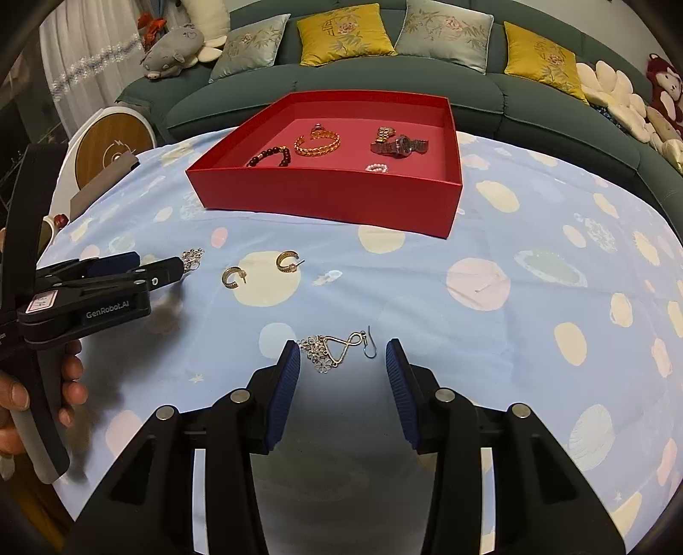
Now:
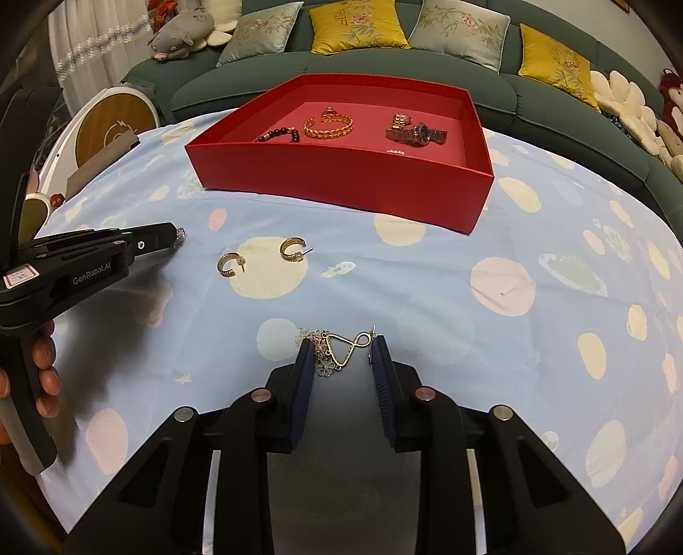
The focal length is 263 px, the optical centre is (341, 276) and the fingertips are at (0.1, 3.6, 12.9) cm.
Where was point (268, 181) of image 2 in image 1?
[262, 201]
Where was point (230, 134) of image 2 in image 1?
[225, 157]
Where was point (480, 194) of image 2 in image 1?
[453, 203]
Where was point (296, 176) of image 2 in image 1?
[287, 196]
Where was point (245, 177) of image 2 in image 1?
[241, 198]
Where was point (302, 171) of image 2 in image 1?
[292, 191]
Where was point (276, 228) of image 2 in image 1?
[271, 243]
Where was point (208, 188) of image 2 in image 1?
[208, 208]
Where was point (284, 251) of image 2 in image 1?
[280, 263]
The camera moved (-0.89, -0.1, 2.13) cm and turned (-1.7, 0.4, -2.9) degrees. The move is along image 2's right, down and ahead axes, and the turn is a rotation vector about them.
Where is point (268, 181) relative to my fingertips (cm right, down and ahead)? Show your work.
Match in image 1: (262, 201)
Lens distortion: small
Corrected for the turn = (262, 201) rotated by (1.7, -0.4, 2.9) degrees = (263, 188)
Shift in y = 188 - 181 = 7 px, too small to triangulate
Depth ≈ 18.6 cm
Right of the camera ≈ -5.6 cm
Down from the camera ≈ -7.3 cm
From the fingertips = (right, down, depth) - fingertips = (-5.6, -7.3, 18.6) - (0.1, 3.6, 12.9) = (-5.7, -10.9, 5.7) cm
If I closed now, would that point be between the fingertips? no
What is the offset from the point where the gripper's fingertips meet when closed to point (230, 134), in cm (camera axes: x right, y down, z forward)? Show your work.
Match in image 1: (225, 157)
Lens distortion: too large to triangulate
Depth ≈ 22.4 cm
Right of the camera ≈ -11.4 cm
Down from the camera ≈ -14.6 cm
From the fingertips = (right, down, depth) - fingertips = (-11.4, -14.6, 22.4) - (0.1, 3.6, 12.9) = (-11.5, -18.2, 9.5) cm
If I closed now, would that point be between the fingertips? no
